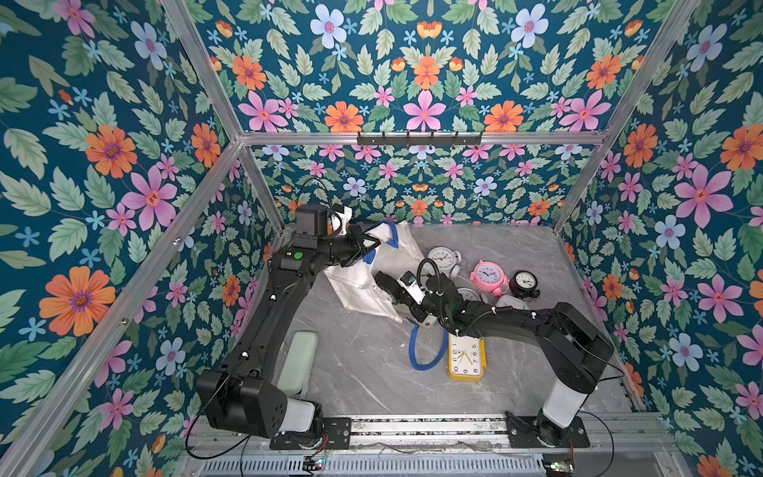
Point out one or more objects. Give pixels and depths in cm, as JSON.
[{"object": "black twin-bell alarm clock", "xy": [521, 284], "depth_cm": 100.7}, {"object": "pale green pad", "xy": [298, 364], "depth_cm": 84.7}]
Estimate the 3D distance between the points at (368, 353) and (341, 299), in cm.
18.8
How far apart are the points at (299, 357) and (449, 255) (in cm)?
60.7
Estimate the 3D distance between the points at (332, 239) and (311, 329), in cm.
44.0
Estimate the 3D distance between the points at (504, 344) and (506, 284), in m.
0.223
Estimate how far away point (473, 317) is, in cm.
65.0
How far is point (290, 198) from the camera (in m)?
1.167
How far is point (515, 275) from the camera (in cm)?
102.1
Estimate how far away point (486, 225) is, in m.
1.259
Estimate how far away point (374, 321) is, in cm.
96.5
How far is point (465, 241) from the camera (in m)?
1.184
